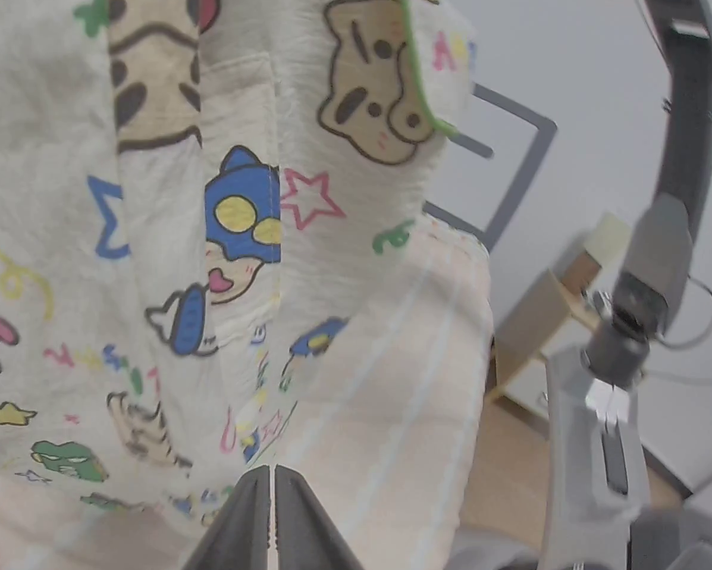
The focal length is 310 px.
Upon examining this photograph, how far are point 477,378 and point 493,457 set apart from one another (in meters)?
0.635

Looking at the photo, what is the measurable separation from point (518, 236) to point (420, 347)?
0.805m

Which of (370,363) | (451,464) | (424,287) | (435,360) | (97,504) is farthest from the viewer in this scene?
(424,287)

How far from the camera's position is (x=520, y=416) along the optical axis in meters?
1.090

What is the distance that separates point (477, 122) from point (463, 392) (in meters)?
0.875

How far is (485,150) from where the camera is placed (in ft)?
3.190

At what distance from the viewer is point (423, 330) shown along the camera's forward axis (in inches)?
19.84

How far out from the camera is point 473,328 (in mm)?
581

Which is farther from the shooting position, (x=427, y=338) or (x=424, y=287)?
(x=424, y=287)

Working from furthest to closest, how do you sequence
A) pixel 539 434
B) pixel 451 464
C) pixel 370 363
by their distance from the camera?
pixel 539 434 > pixel 370 363 > pixel 451 464

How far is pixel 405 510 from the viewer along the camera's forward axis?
10.01 inches

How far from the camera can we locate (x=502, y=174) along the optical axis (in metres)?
0.986

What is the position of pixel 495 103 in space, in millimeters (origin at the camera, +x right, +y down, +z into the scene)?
(461, -560, 899)

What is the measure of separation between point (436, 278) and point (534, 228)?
1.982ft

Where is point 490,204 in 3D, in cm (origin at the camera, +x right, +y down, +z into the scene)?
(46.1, -26.8, 103.8)

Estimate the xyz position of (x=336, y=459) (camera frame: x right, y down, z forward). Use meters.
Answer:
(-0.012, 0.165, 0.269)

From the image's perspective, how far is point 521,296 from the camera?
3.798 ft

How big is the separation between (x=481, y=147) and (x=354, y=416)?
0.970 meters

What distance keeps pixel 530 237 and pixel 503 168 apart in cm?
25.3

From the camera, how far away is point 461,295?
0.663 meters

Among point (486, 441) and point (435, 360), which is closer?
point (435, 360)

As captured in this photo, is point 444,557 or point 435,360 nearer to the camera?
point 444,557

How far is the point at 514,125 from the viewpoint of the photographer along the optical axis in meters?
0.909
